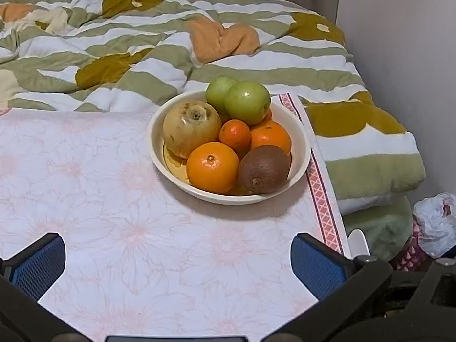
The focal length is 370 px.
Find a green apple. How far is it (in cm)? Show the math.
Location: (247, 102)
Edge pixels: (227, 92), (267, 110)
Apparent size = sqrt((267 - 227)^2 + (110 - 92)^2) = 44 px
True size ≈ 5.2 cm
Depth = focal length * true size / apparent size = 370 * 5.2 / 44 = 43.7 cm
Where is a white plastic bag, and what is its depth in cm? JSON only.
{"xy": [440, 215], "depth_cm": 67.6}
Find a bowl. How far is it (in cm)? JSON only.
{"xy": [282, 115], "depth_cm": 47.5}
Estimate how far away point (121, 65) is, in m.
0.893
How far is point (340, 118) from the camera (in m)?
0.657
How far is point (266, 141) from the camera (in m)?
0.416
